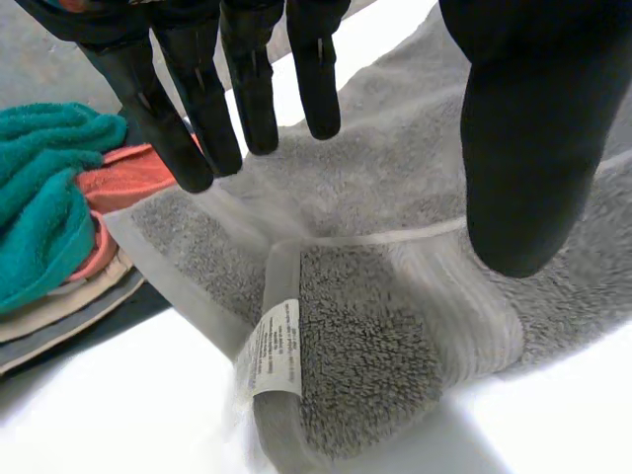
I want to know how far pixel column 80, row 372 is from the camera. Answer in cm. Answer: Pixel column 80, row 372 sits about 25.8 centimetres away.
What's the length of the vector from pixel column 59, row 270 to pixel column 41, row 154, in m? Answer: It comes to 0.097 metres.
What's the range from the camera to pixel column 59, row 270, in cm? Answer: Its depth is about 27.3 centimetres.
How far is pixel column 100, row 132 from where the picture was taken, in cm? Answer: Roughly 38.9 centimetres.
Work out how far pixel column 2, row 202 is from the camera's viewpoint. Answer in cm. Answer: Around 26.4 centimetres.
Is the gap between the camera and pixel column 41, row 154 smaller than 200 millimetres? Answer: No.
